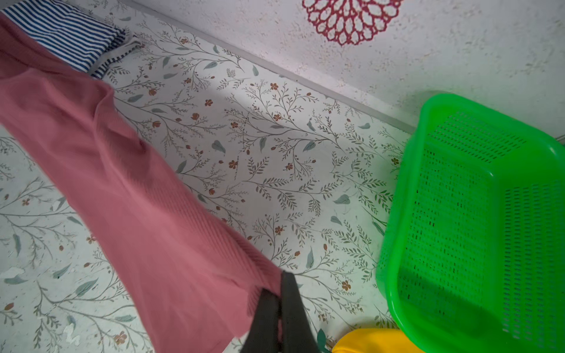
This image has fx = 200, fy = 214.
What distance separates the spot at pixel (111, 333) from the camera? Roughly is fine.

11 in

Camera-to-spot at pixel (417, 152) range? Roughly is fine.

12 in

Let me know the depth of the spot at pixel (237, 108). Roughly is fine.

17 in

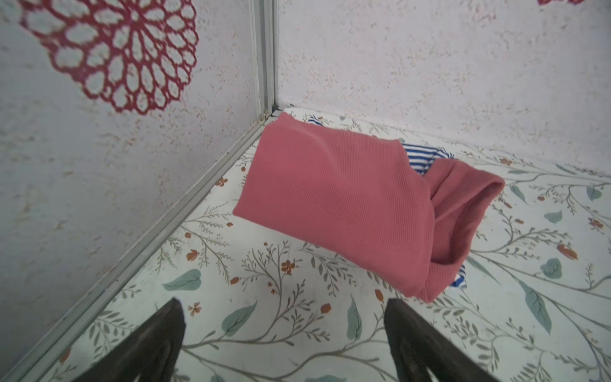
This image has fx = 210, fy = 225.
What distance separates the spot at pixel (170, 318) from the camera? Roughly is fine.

3 in

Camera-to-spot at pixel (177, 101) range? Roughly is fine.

11 in

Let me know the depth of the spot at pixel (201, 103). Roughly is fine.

12 in

